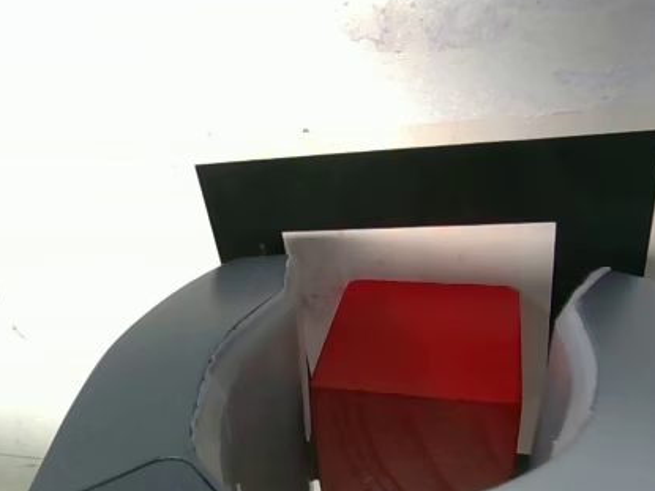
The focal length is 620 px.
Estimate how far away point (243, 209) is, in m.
0.15
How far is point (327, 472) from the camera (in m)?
0.13
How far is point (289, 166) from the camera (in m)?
0.14
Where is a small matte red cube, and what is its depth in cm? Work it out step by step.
Position in the image: (417, 373)
Opposite edges: (311, 392), (521, 392)
Size in pixels = 521 - 311 = 210 px
True size ~ 4.0 cm
Depth = focal length * true size / size in pixels = 620 * 4.0 / 210 = 11.8 cm
